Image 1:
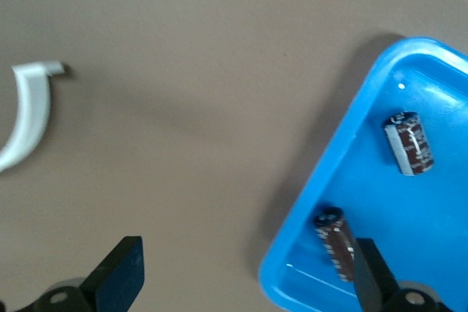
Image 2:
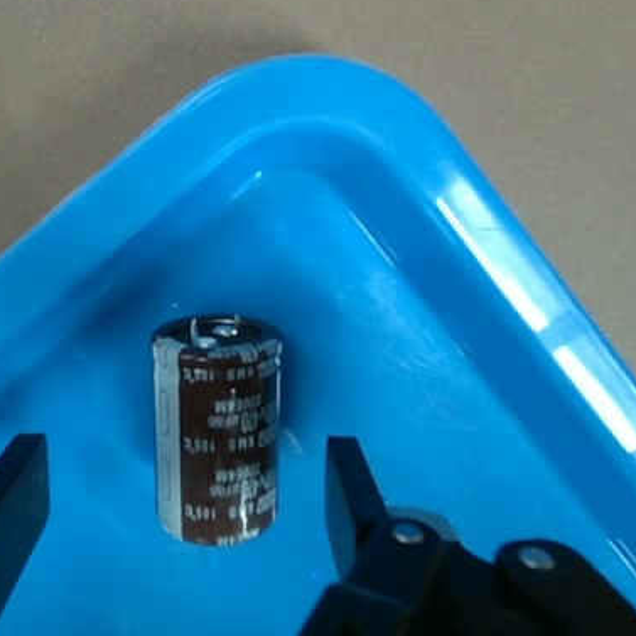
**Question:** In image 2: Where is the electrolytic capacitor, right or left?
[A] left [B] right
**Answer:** A

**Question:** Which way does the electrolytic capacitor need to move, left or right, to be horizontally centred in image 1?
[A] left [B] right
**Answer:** A

